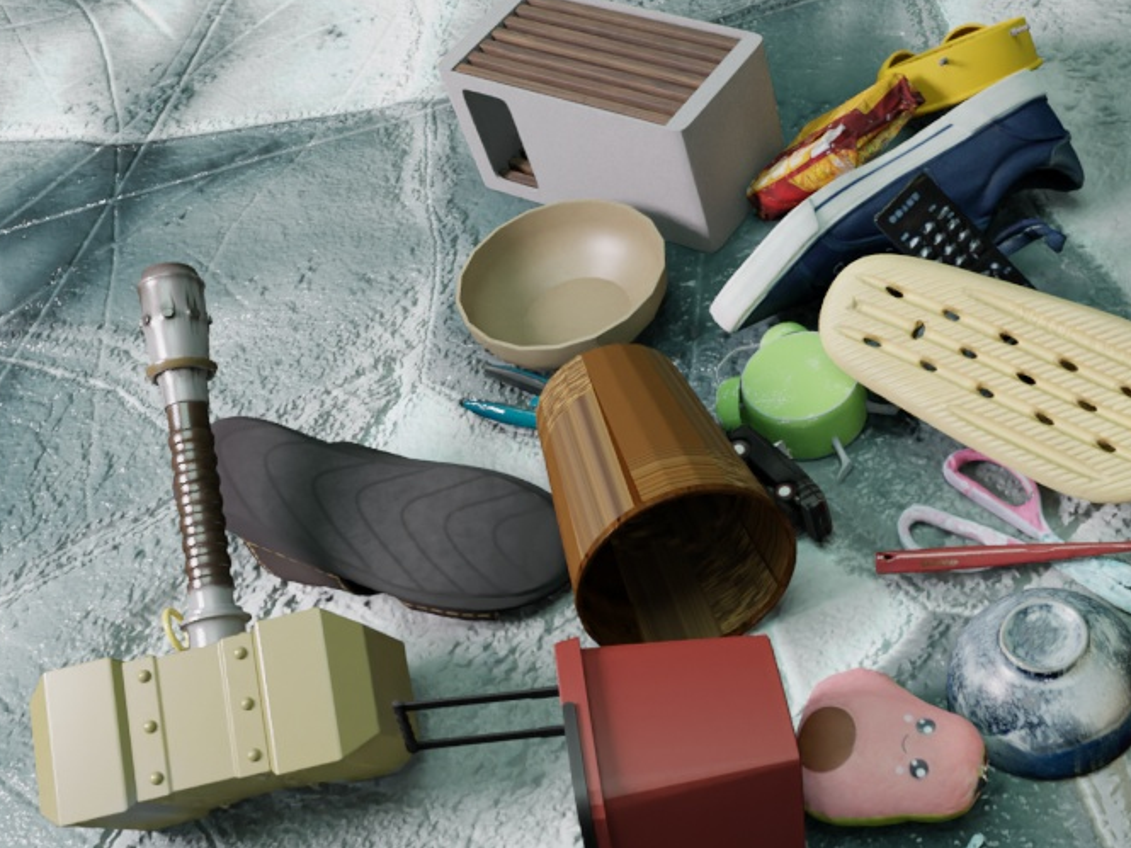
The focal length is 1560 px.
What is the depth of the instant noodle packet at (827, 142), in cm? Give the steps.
Edges: (749, 200), (918, 90)
Physical span across the view ~ 14.6 cm
Apparent span = sqrt((918 - 749)**2 + (200 - 90)**2) = 202 px
Distance from the camera = focal length * physical span / apparent span = 1560 * 14.6 / 202 = 112.8 cm
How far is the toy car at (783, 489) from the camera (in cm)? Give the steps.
Edges: (742, 426), (830, 539)
Physical span across the view ~ 9.0 cm
Apparent span = sqrt((830 - 742)**2 + (539 - 426)**2) = 143 px
Distance from the camera = focal length * physical span / apparent span = 1560 * 9.0 / 143 = 98.2 cm
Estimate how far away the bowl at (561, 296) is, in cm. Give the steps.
Edges: (456, 283), (667, 283)
Physical span across the view ~ 15.1 cm
Apparent span = 667 - 456 = 211 px
Distance from the camera = focal length * physical span / apparent span = 1560 * 15.1 / 211 = 111.6 cm
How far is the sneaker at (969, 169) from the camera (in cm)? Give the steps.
Edges: (713, 321), (1071, 142)
Physical span across the view ~ 27.6 cm
Apparent span = sqrt((1071 - 713)**2 + (321 - 142)**2) = 400 px
Distance from the camera = focal length * physical span / apparent span = 1560 * 27.6 / 400 = 107.6 cm
